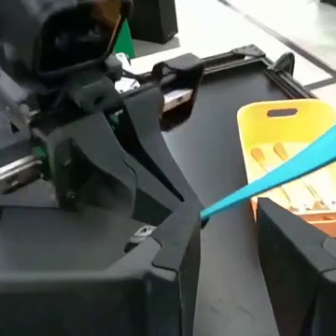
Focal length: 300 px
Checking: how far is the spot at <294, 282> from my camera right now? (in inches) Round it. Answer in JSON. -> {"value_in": 3}
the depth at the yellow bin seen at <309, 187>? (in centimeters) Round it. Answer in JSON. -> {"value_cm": 43}
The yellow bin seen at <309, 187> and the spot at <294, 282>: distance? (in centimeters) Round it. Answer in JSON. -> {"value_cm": 40}
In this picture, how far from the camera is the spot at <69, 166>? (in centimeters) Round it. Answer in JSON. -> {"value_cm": 16}
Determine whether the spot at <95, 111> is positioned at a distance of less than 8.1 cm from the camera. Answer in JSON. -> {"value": false}
